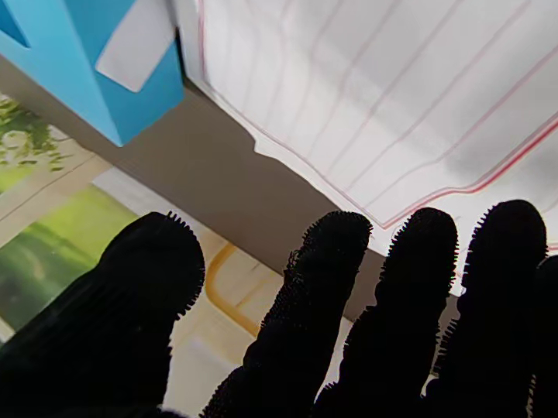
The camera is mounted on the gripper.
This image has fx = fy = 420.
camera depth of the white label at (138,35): 22 centimetres
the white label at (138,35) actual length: 5 centimetres
